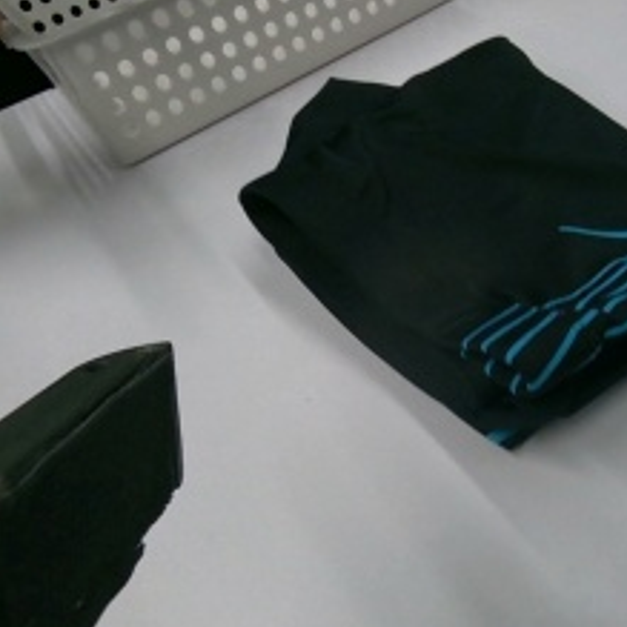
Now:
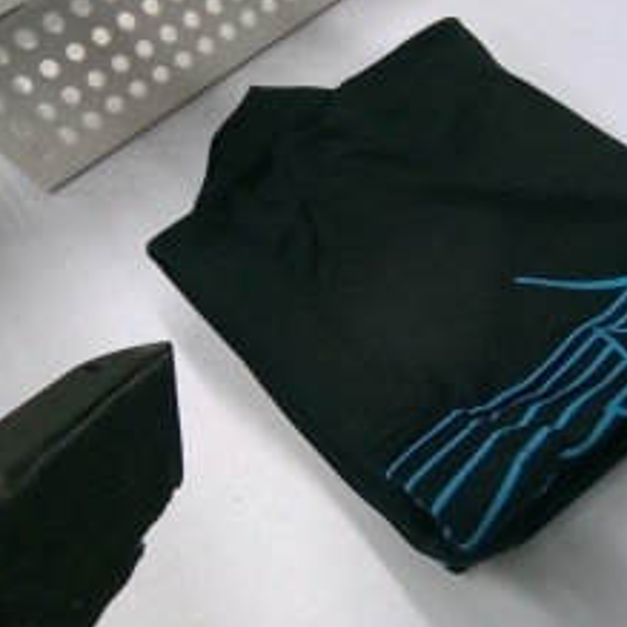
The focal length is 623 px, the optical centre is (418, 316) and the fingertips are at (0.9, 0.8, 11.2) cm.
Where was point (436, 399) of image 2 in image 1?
[498, 302]
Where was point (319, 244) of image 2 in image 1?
[391, 196]
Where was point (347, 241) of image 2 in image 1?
[415, 195]
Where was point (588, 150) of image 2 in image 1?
[618, 137]
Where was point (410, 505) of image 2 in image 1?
[478, 371]
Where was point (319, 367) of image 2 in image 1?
[396, 280]
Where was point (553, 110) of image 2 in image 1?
[587, 106]
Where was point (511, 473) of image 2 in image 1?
[568, 336]
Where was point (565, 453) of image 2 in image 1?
[611, 331]
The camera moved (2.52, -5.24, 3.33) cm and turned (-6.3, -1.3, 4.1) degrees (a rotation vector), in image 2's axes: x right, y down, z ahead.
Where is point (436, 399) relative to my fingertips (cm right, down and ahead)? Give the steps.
In image 1: (498, 302)
Lens distortion: small
Corrected for the turn = (498, 302) rotated by (6.3, 1.3, -4.1) degrees = (510, 227)
Parallax in y = 227 − 399 = -172 px
Pixels from centre = 227 − 316 = -89 px
Depth = (focal length × move down − pixels from centre × move ahead) / parallax = (623 × (-5.24) − (-89) × 3.33) / (-172) = (-3264.52 − (-296.37)) / (-172) = -2968.15 / (-172) = 17.3 cm
Right of the camera = (x − centre x) × depth / focal length = (436 − 418) × 17.3 / 623 = 0.5 cm
Down from the camera = (y − centre y) × depth / focal length = (399 − 316) × 17.3 / 623 = 2.3 cm
Offset = (right, down, depth) − fingertips = (0.5, 2.3, 17.3) − (0.9, 0.8, 11.2) = (-0.4, 1.5, 6.1) cm
Is that point where the fingertips would close? no
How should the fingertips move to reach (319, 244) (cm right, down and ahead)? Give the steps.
In image 1: (391, 196)
Lens distortion: small
Corrected for the turn = (391, 196) rotated by (6.3, 1.3, -4.1) degrees = (393, 125)
Parallax in y = 125 − 244 = -119 px
Pixels from centre = 125 − 316 = -191 px
Depth = (focal length × move down − pixels from centre × move ahead) / parallax = (623 × (-5.24) − (-191) × 3.33) / (-119) = (-3264.52 − (-636.03)) / (-119) = -2628.49 / (-119) = 22.1 cm
Right of the camera = (x − centre x) × depth / focal length = (319 − 418) × 22.1 / 623 = -3.5 cm
Down from the camera = (y − centre y) × depth / focal length = (244 − 316) × 22.1 / 623 = -2.6 cm
Offset = (right, down, depth) − fingertips = (-3.5, -2.6, 22.1) − (0.9, 0.8, 11.2) = (-4.4, -3.4, 10.9) cm
Is that point where the fingertips would close? no
